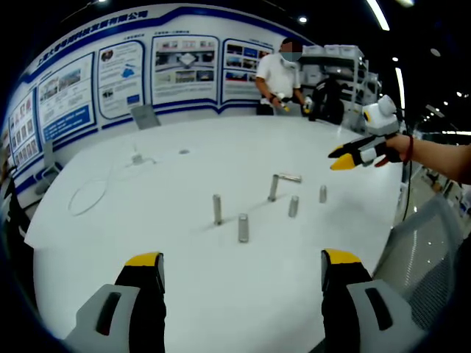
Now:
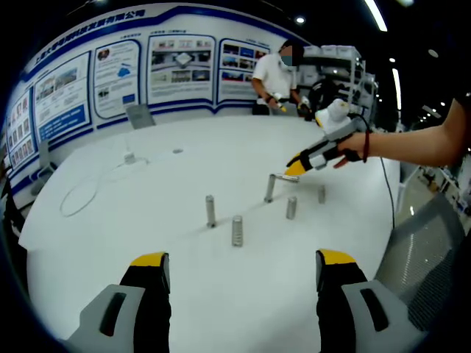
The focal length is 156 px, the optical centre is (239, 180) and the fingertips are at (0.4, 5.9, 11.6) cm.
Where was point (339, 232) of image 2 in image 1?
[340, 230]
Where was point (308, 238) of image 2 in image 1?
[310, 236]
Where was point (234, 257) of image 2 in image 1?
[239, 254]
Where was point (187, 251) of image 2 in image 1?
[192, 248]
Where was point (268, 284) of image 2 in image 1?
[273, 279]
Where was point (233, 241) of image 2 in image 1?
[239, 238]
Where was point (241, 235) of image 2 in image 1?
[247, 232]
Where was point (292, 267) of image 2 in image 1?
[295, 263]
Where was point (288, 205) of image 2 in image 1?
[291, 204]
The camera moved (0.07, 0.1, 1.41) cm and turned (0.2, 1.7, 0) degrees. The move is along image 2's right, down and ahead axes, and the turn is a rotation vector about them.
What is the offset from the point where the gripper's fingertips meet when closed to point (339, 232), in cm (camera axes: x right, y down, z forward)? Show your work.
Same point in image 1: (340, 230)
Lens distortion: too large to triangulate
Depth by eye ≈ 23.3 cm
Right of the camera ≈ 18.4 cm
Down from the camera ≈ 9.6 cm
From the fingertips = (right, down, depth) - fingertips = (18.4, 9.6, 23.3) - (0.4, 5.9, 11.6) = (18.0, 3.7, 11.7) cm
Between the fingers? no
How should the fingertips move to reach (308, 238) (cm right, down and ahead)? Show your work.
Same point in image 1: (310, 236)
Lens distortion: too large to triangulate
Depth by eye ≈ 22.6 cm
Right of the camera ≈ 11.4 cm
Down from the camera ≈ 9.6 cm
From the fingertips = (right, down, depth) - fingertips = (11.4, 9.6, 22.6) - (0.4, 5.9, 11.6) = (11.0, 3.7, 11.0) cm
Between the fingers? no
